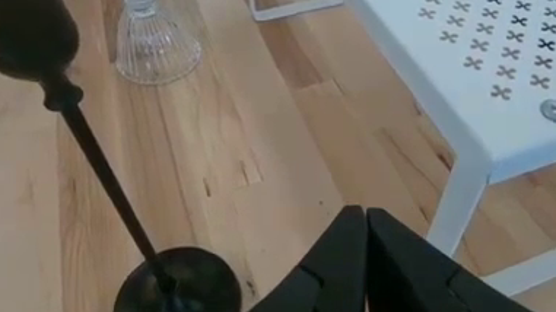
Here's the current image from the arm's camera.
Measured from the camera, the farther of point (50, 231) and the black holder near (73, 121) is point (50, 231).
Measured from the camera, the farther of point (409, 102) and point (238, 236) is point (409, 102).
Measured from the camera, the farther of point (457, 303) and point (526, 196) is point (526, 196).
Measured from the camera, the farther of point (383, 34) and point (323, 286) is point (383, 34).
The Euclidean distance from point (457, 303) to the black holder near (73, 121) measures 13 cm.
